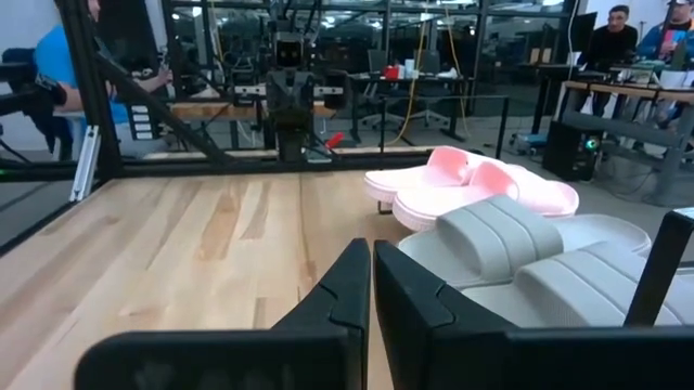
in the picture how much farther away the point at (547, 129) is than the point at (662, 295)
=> Roughly 404 centimetres.
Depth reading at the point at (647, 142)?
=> Around 278 centimetres.
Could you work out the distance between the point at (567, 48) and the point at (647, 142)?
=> approx 152 centimetres
